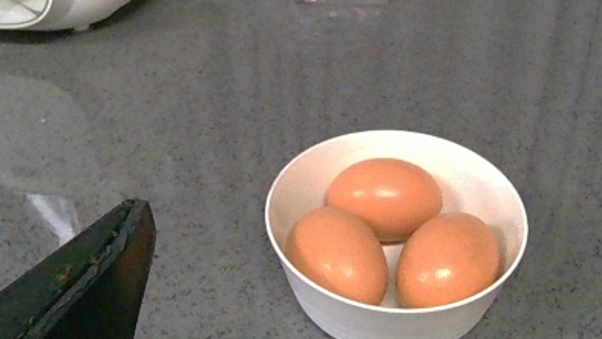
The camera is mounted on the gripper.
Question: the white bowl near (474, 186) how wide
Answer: Roughly 11.4 centimetres.

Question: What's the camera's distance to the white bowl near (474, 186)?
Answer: 30.9 centimetres or so.

